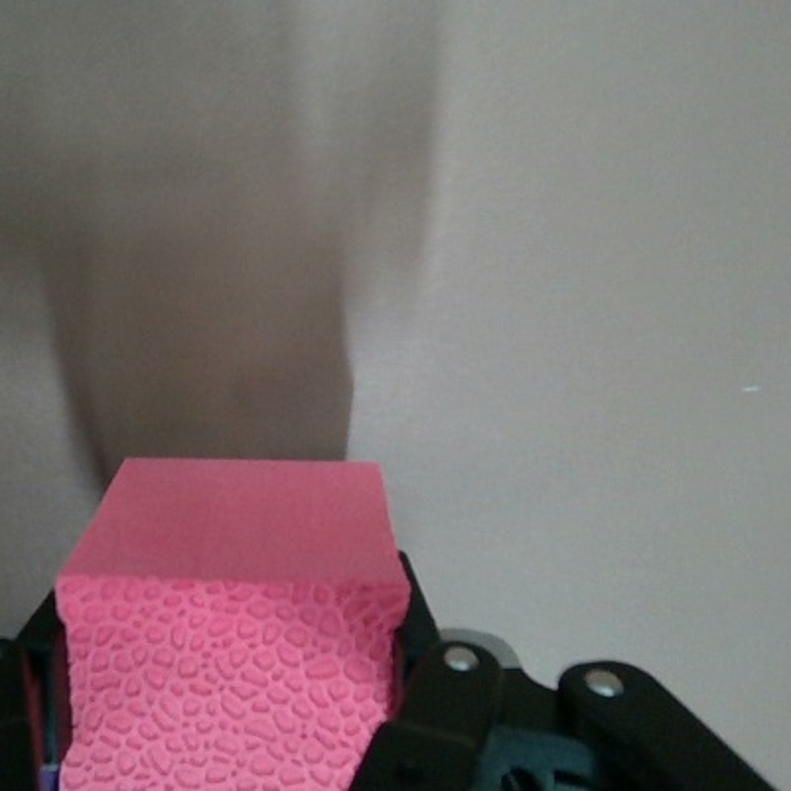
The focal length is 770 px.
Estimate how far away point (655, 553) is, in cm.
22.9
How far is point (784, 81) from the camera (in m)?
0.177
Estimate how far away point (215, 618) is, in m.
0.124
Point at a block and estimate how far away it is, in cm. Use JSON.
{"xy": [233, 594], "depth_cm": 12.4}
